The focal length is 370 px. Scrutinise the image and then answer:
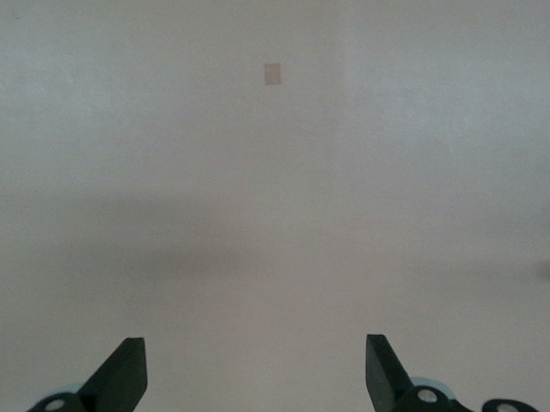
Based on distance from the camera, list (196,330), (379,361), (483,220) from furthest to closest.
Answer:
(196,330)
(483,220)
(379,361)

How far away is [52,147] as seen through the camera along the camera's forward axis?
1.846ft

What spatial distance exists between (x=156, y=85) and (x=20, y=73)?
20.2 cm

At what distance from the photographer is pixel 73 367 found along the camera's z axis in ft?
2.035

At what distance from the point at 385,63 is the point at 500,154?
21.6 centimetres

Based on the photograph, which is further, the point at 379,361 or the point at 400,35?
the point at 400,35

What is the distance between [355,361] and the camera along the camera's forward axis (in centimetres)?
59.9

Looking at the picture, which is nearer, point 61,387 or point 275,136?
point 275,136

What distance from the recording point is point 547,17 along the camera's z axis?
0.505 meters

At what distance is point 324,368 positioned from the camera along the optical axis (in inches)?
23.75

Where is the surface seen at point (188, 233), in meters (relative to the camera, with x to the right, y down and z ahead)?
(-0.133, 0.042, 0.576)

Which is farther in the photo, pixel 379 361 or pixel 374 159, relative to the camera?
pixel 374 159

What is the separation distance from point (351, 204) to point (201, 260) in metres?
0.244

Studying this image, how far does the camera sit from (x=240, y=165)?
1.823 ft

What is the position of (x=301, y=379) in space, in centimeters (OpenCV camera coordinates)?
(4.4, 28.3, 60.8)

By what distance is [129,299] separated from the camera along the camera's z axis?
597 mm

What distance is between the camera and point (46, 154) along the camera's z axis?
22.22 inches

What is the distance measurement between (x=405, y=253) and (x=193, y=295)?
0.337 metres

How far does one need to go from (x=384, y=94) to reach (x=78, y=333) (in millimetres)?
608

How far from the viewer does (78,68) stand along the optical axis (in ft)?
1.780

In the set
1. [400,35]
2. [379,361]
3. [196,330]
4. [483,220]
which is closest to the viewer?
[379,361]

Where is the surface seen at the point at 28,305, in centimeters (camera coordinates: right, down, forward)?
(-39.8, 16.1, 60.5)

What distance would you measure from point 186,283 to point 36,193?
26.8 centimetres
